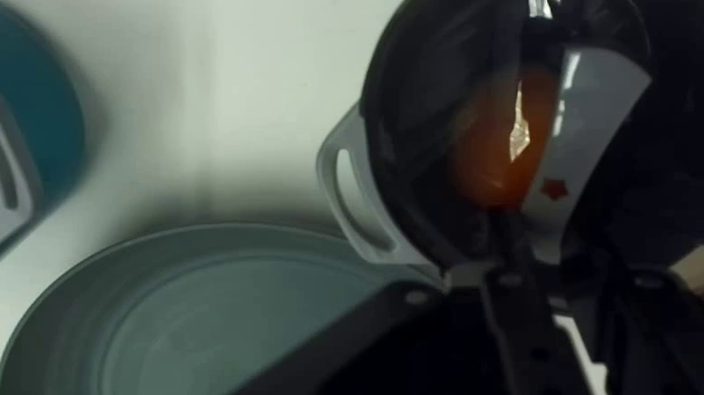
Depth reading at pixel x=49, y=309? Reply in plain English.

0.300 m or so.

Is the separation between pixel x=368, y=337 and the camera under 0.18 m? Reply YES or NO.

YES.

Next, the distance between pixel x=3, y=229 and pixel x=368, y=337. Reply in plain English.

That's roughly 0.166 m.

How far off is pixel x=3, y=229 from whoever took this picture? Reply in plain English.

Pixel x=3, y=229 sits about 0.229 m away.

